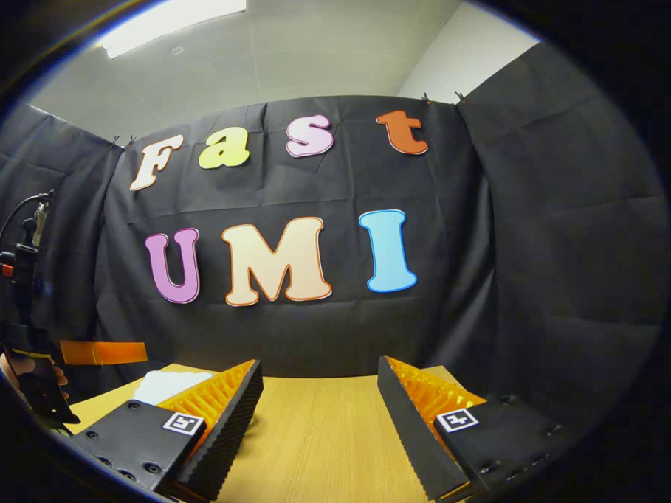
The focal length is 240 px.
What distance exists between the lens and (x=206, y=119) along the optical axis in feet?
3.182

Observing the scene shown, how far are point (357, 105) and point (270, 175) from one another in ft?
2.001

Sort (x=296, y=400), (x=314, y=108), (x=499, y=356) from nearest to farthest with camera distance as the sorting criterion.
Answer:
(x=296, y=400), (x=499, y=356), (x=314, y=108)

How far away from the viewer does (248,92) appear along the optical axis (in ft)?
6.713

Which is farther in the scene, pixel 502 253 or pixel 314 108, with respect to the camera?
pixel 314 108

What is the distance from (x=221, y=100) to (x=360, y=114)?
2275 mm

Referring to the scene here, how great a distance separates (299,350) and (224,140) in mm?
1116

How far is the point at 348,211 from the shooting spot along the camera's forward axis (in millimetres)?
846

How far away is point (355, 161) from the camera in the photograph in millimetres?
891

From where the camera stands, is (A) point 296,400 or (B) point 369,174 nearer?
(A) point 296,400

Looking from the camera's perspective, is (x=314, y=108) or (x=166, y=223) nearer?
(x=166, y=223)

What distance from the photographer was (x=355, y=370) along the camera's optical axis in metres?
0.753

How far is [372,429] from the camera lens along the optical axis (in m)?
0.431

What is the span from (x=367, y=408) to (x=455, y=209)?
827 millimetres

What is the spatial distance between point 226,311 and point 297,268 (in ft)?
1.070

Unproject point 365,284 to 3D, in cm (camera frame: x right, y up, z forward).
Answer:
(10.3, -12.5, 78.4)

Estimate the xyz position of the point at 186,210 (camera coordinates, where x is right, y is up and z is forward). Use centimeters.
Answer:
(-61.6, 20.2, 82.6)

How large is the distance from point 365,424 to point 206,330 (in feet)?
2.247

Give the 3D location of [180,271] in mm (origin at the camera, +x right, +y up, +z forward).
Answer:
(-607, -81, 777)

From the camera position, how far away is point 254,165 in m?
0.897

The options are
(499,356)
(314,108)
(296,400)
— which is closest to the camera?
(296,400)

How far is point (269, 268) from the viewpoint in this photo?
79.7cm

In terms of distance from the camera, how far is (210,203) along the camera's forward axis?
2.757 feet
